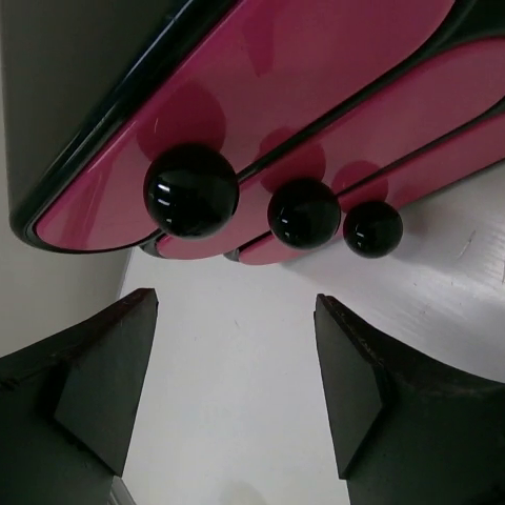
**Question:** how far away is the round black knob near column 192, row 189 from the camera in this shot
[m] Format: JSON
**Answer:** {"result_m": 0.127}

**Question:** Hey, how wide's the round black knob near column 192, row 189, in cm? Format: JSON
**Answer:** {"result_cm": 3.0}

